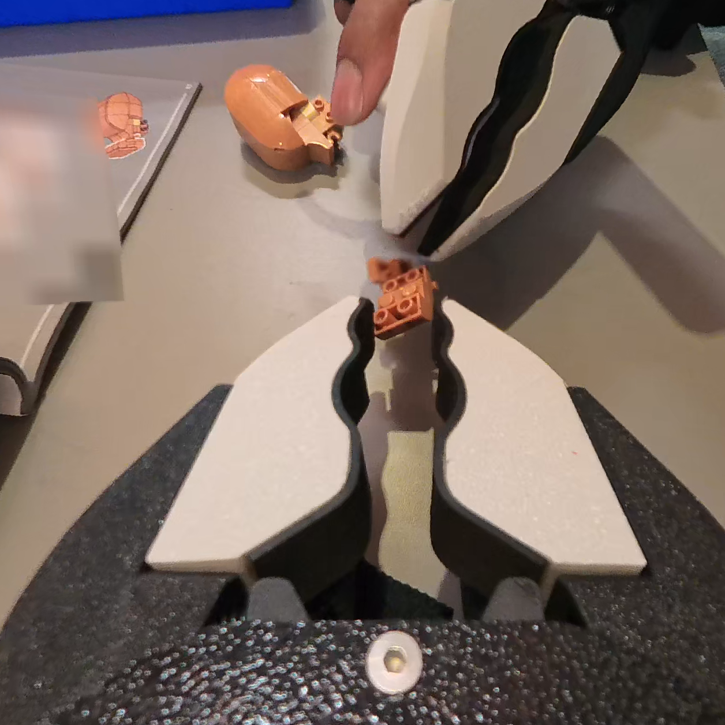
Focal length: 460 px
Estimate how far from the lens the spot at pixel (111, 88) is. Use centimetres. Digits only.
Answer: 26
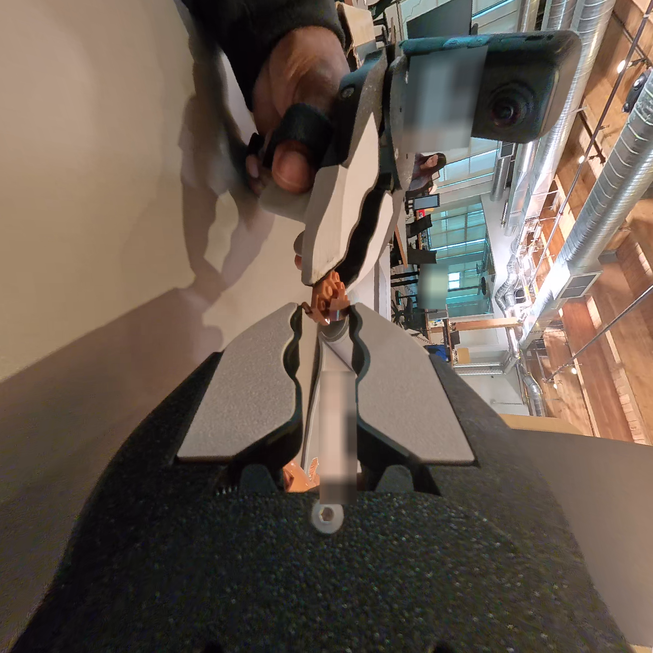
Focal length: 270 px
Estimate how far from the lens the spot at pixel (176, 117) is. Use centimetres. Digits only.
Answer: 16
